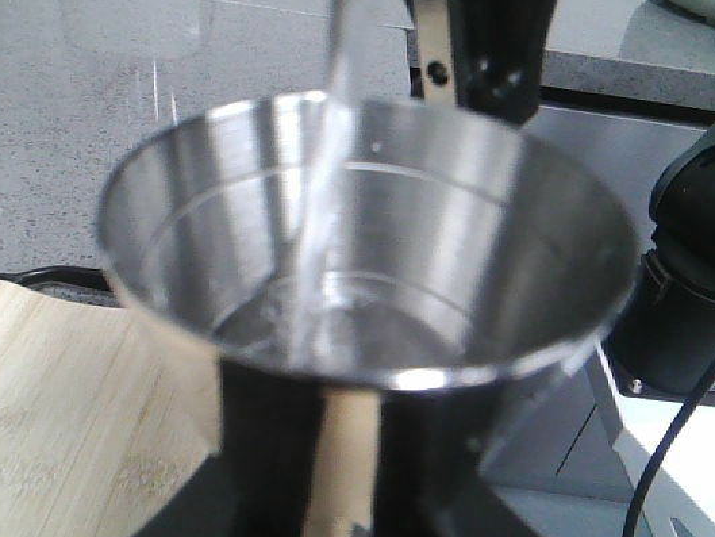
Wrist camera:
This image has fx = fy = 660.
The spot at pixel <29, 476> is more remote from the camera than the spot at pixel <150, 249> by 13 cm.
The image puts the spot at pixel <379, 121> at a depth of 12 cm.
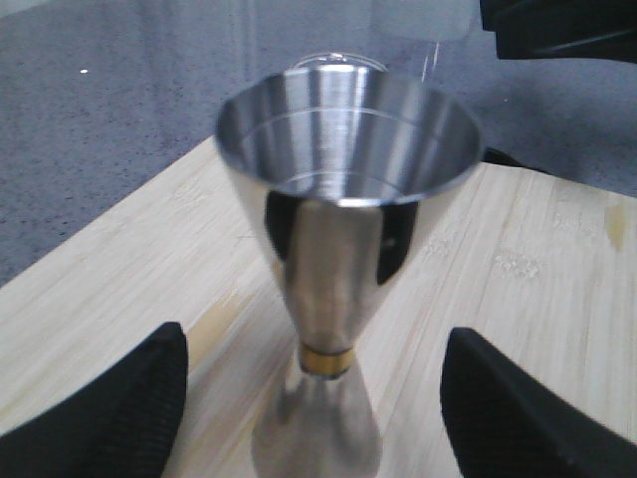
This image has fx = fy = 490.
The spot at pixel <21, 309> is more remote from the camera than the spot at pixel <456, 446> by 9 cm.
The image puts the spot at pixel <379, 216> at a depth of 8 cm.
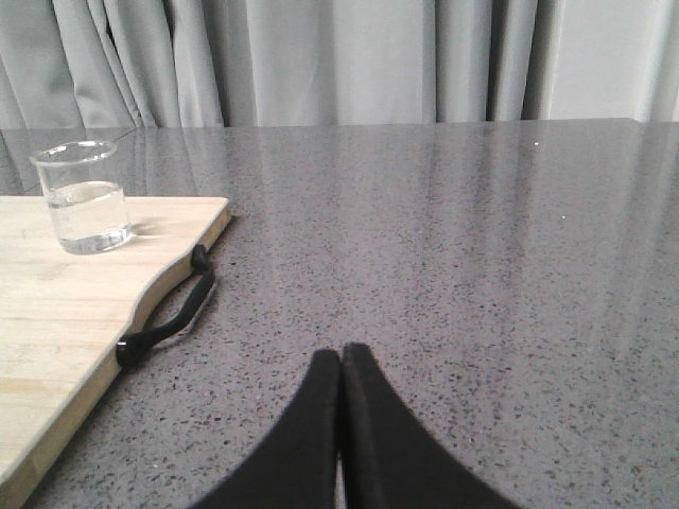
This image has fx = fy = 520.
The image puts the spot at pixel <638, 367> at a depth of 25 cm.
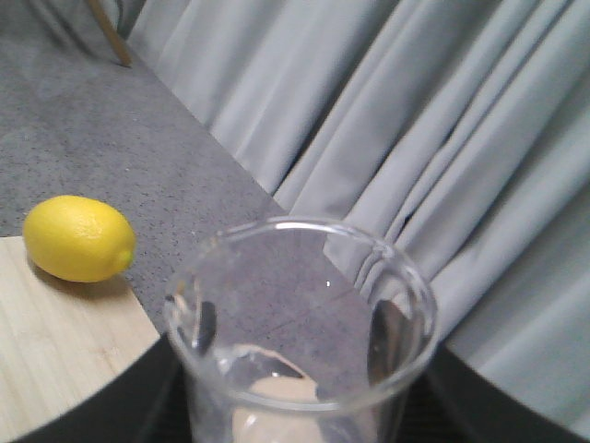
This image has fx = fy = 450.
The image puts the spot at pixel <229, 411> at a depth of 8 cm.
